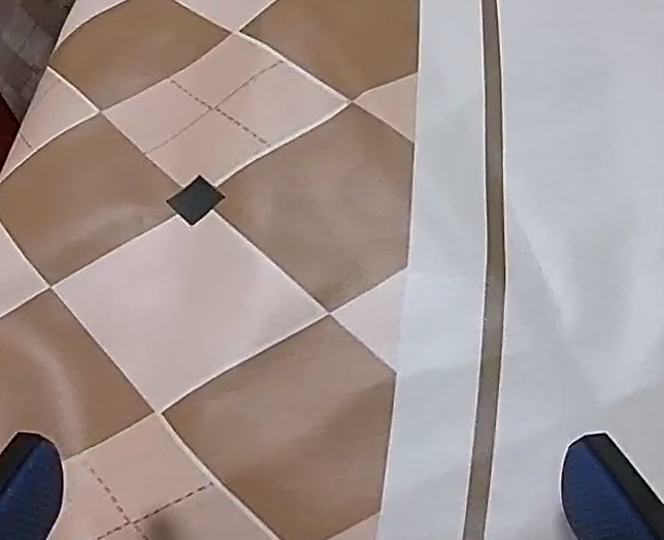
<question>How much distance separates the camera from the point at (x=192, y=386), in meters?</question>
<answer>It's about 0.156 m away.</answer>
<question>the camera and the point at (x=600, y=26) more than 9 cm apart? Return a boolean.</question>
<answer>true</answer>
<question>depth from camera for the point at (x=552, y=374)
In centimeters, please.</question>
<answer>About 14.3 cm.</answer>
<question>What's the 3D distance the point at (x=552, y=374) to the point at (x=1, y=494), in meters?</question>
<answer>That's roughly 0.119 m.</answer>
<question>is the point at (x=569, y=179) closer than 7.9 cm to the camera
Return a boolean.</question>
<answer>false</answer>
